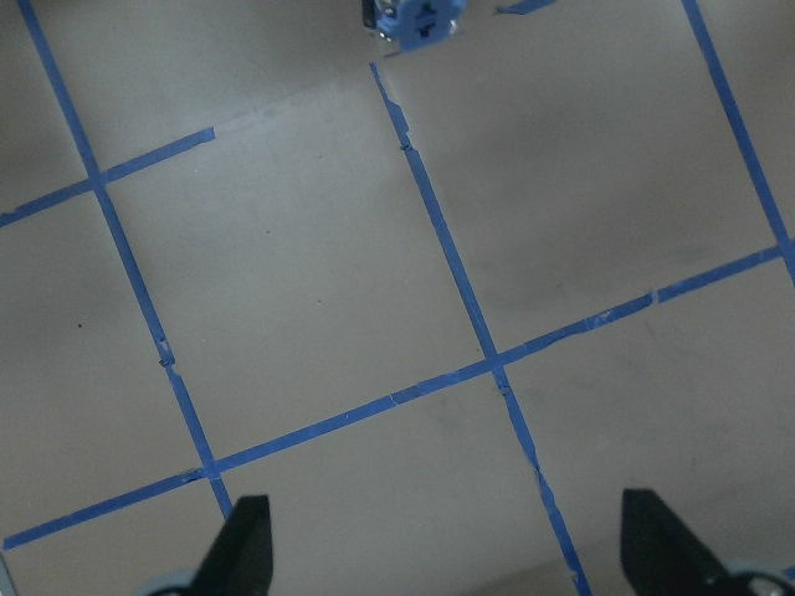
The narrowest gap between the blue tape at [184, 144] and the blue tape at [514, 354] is 0.280 meters.
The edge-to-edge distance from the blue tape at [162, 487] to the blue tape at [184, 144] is 0.237 meters.
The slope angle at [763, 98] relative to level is 0°.
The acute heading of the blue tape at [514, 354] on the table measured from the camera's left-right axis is 23°.
